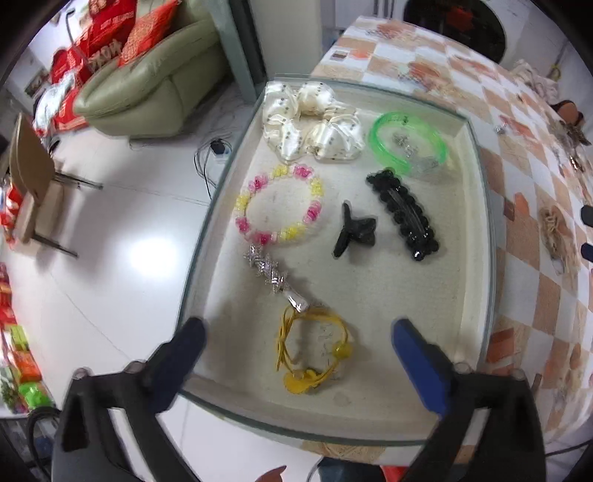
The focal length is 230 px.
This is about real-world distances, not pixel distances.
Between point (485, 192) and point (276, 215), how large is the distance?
0.179 metres

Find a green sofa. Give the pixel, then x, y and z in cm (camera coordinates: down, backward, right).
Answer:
[148, 92], at (-58.2, -53.5, -54.8)

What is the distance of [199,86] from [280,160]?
2.971 feet

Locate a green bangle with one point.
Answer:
[407, 142]

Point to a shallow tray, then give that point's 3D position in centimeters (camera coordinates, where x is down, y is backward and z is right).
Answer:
[478, 207], at (-4.0, -14.9, 15.4)

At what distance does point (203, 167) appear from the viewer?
0.879 m

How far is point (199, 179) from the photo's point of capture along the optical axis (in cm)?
86.8

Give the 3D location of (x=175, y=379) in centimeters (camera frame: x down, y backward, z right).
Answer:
(5.2, -7.4, -5.1)

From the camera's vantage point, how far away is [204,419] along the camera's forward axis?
63.3 cm

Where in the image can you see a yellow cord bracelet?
(315, 349)

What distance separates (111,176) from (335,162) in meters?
1.456

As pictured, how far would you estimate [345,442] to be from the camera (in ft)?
0.343

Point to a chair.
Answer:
(33, 185)

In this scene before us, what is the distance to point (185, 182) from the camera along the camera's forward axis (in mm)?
873

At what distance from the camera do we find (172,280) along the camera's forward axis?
77.4cm

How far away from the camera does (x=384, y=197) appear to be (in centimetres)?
16.7

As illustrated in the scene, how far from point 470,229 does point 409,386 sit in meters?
0.141

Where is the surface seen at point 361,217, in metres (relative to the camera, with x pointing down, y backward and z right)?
(-0.028, -0.170, 0.048)

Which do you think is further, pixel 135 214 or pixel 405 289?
pixel 135 214

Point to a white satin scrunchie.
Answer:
(311, 122)

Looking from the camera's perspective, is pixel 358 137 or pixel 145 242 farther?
pixel 145 242

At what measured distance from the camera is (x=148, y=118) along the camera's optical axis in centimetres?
67.4

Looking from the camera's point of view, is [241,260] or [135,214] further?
[135,214]
